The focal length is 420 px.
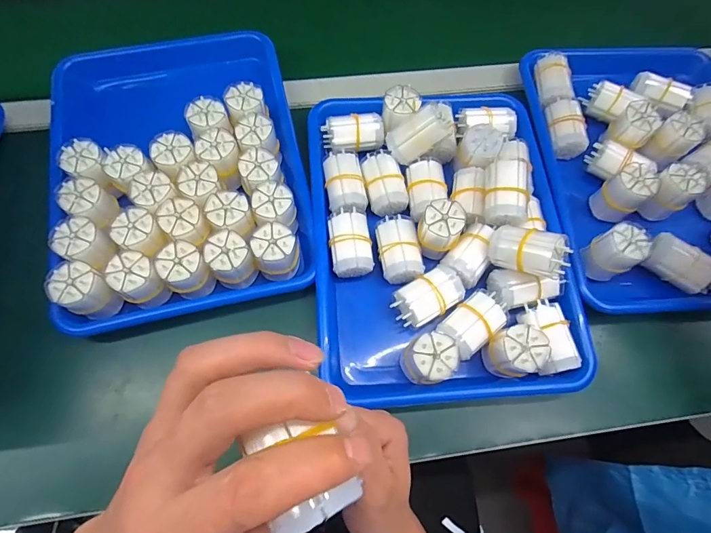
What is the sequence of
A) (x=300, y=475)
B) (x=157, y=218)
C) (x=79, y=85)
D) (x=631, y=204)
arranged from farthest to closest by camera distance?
(x=79, y=85), (x=631, y=204), (x=157, y=218), (x=300, y=475)

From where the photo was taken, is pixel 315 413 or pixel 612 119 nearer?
pixel 315 413

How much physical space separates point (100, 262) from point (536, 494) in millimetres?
1012

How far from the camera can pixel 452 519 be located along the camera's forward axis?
47.2 cm

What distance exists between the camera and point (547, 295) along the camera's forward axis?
0.39 m

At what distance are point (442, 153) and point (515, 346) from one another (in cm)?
22.0

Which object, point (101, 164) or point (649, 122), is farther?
point (649, 122)

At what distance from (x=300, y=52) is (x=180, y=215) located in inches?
37.11

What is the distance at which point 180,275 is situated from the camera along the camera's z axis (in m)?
0.35

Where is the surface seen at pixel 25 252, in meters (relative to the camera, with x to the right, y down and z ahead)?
(-0.383, -0.016, 0.484)

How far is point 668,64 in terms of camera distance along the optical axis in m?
0.53

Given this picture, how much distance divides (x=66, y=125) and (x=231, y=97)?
19.4 centimetres

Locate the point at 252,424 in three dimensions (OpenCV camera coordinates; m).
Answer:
(-0.036, 0.056, 0.147)

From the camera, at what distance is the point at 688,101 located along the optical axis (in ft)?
1.59

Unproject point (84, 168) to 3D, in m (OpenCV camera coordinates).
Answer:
(-0.252, -0.091, 0.389)

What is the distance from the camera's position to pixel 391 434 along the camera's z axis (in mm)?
297

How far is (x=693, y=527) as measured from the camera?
0.51 m

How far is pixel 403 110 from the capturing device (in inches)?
16.81

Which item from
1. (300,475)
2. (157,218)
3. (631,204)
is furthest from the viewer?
(631,204)

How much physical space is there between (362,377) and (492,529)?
0.86 meters

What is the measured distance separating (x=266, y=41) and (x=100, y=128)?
21.8 centimetres

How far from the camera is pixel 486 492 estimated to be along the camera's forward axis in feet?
3.34

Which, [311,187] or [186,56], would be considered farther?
[186,56]
